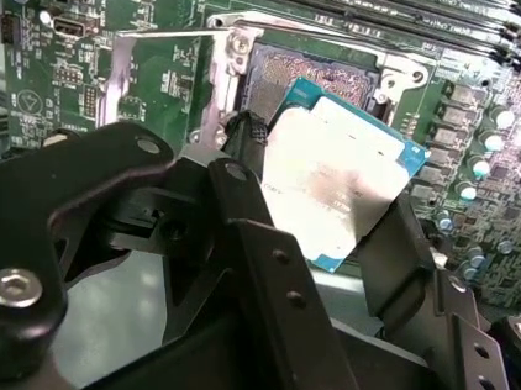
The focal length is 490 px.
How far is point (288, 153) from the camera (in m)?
0.144
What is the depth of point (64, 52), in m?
0.227
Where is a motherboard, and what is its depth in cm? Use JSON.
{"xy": [75, 83], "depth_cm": 23.5}
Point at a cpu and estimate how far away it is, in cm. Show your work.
Pixel: (338, 169)
Edges: (267, 142), (382, 214)
Span in pixels = √((382 − 267)² + (214 − 142)²) = 136 px
Actual span ≈ 4.3 cm
Depth = focal length × actual span / span in pixels = 490 × 4.3 / 136 = 15.5 cm
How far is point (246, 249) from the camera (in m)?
0.087
